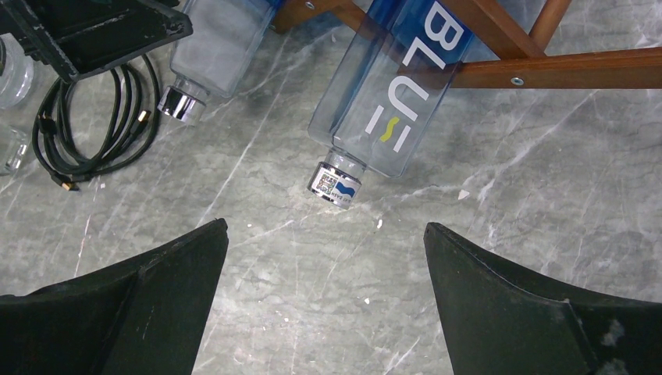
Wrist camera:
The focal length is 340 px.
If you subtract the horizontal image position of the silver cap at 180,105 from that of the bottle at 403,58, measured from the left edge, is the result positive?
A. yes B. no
A
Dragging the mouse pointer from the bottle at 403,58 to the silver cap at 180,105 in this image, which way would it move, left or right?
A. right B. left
B
